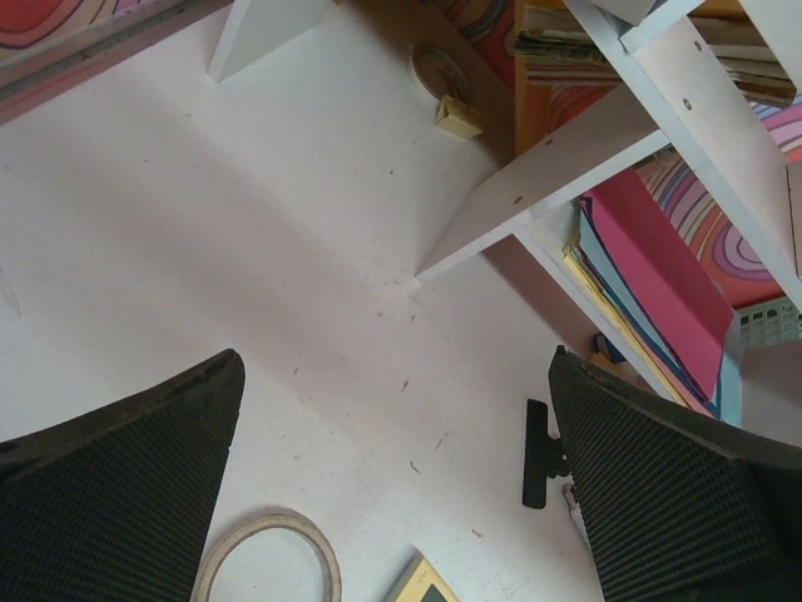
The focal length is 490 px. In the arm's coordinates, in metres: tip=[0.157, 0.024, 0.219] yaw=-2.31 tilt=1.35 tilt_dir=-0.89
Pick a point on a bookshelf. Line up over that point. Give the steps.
Bookshelf: at (678, 99)
Where the gripper would land: (206, 444)
Gap right in the picture ≈ 0.170 m
Gap up in the picture ≈ 0.177 m
Picture right, in the arm's axes = (cos(yaw), sin(yaw)) = (cos(-2.31), sin(-2.31)) = (-0.674, -0.739)
Picture up, in the arm's axes = (-sin(yaw), cos(yaw)) = (0.739, -0.674)
Move = gap right × picture right + gap up × picture up = 0.170 × (-0.674, -0.739) + 0.177 × (0.739, -0.674) = (0.016, -0.245) m
Target = tip + move = (0.157, 0.024) + (0.016, -0.245) = (0.173, -0.221) m
Distance to move = √(0.016² + (-0.245)²) = 0.246 m
Lined up already (within 0.02 m)? 0.246 ≥ 0.02, so no
